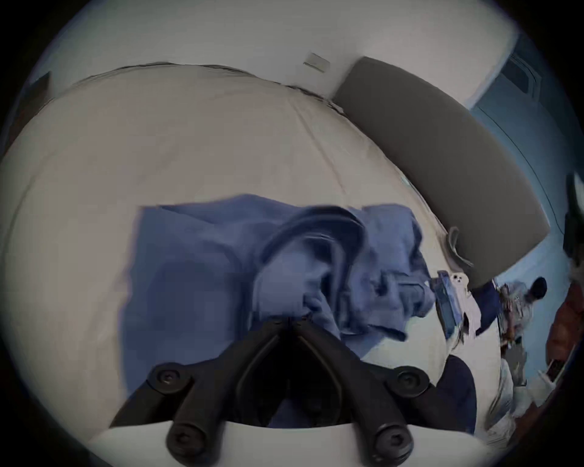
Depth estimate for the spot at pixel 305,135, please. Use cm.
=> approximately 40.6 cm
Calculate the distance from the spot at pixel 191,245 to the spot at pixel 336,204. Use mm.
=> approximately 224 mm
